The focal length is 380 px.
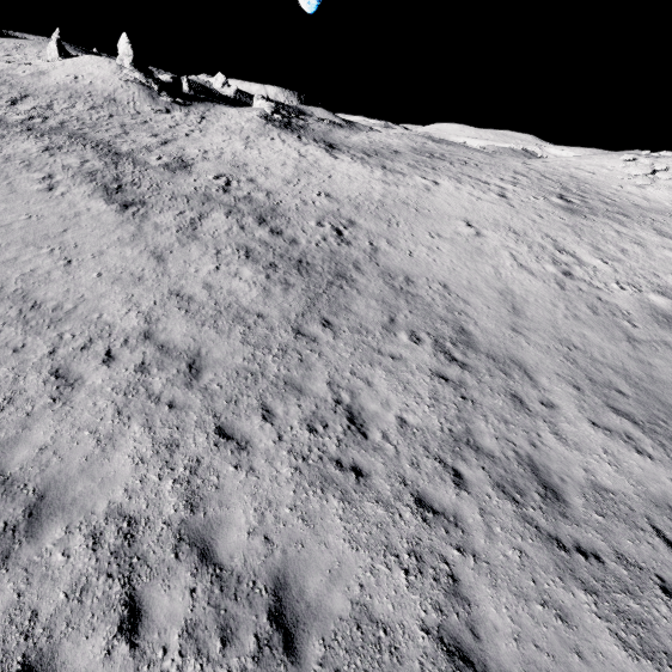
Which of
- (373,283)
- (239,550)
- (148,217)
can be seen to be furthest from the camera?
(148,217)

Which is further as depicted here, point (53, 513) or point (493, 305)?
point (493, 305)

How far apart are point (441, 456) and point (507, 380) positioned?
390 centimetres

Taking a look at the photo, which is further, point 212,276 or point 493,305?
point 493,305

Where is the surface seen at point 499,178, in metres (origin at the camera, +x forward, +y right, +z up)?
(30.57, 12.83, 12.39)

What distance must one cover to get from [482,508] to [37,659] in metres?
6.84

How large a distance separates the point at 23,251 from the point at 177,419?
373 inches

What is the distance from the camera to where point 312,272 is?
14251 millimetres

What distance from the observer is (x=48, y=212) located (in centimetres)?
1488

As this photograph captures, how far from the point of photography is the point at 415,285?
1476 centimetres

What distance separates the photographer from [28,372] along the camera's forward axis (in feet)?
26.9

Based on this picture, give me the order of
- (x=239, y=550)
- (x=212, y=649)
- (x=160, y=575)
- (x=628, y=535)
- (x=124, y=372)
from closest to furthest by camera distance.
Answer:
(x=212, y=649) < (x=160, y=575) < (x=239, y=550) < (x=628, y=535) < (x=124, y=372)

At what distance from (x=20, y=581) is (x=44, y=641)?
0.94 metres

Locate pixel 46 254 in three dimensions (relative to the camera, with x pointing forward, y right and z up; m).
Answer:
(12.43, -9.54, 2.69)

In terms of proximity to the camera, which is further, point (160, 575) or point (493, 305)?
point (493, 305)

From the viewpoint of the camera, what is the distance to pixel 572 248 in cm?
2088

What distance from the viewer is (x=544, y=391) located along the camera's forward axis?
10.6m

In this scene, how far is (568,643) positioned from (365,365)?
6.53 m

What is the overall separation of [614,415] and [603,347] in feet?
13.2

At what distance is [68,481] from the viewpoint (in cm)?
631

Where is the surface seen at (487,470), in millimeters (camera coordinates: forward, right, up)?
(7974, 3134, -2795)

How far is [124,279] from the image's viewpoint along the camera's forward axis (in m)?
11.9

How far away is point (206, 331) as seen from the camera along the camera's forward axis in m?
10.4
